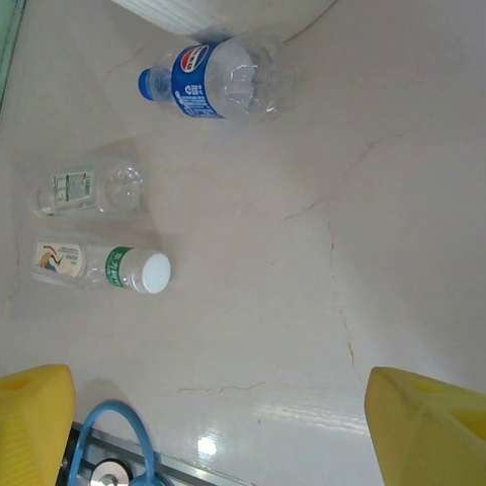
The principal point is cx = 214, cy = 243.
Using camera axes x right, y down, z forward, what displacement in centimetres would take the gripper's fingertips to the green label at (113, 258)?
(-9.4, -1.9, 27.1)
